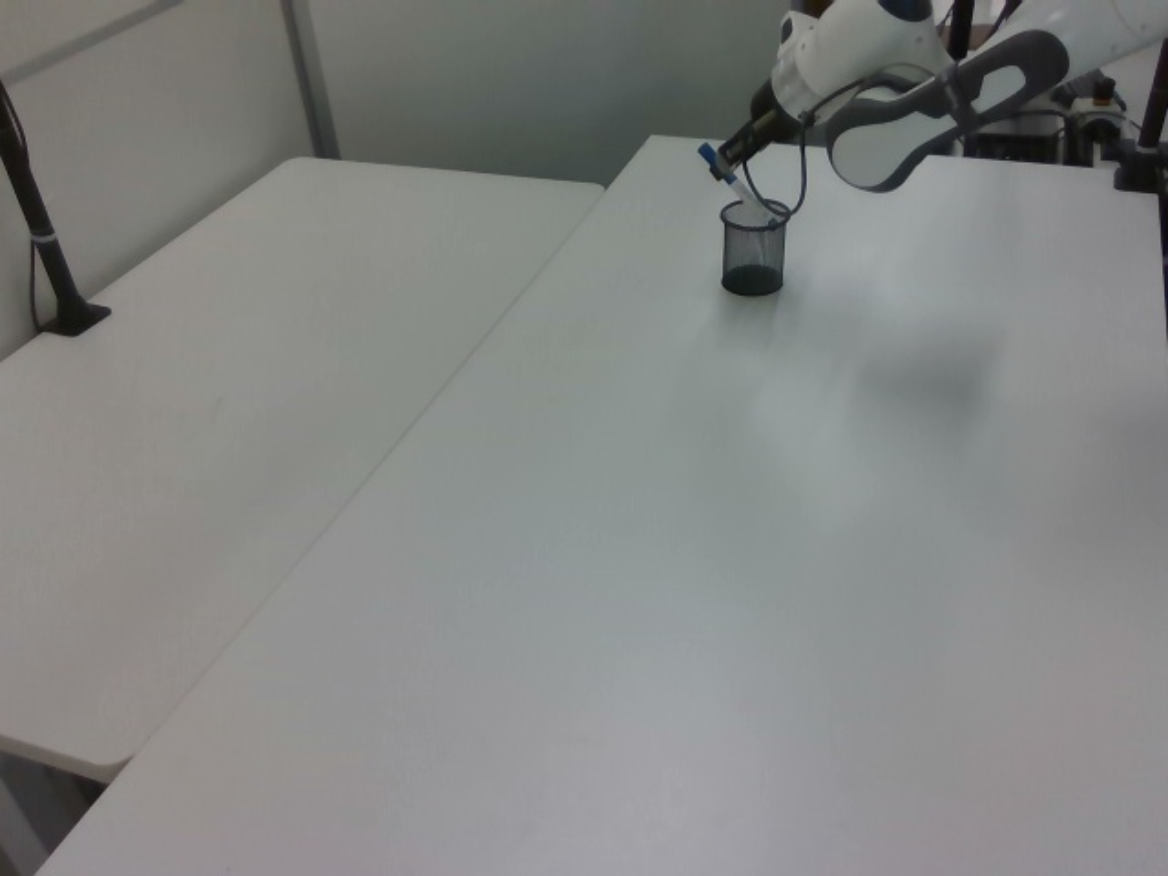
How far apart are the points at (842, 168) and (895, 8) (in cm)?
16.1
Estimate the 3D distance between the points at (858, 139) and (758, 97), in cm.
21.2
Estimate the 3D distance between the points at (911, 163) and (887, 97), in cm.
7.0
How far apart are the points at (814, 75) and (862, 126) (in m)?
0.120
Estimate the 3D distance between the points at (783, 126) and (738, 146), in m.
0.063
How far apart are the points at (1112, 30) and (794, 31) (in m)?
0.372
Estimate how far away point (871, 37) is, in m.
1.129
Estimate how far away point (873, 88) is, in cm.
114.3
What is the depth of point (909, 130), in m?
1.090
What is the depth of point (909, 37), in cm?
112.4
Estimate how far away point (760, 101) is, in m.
1.288
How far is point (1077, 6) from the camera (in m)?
0.970
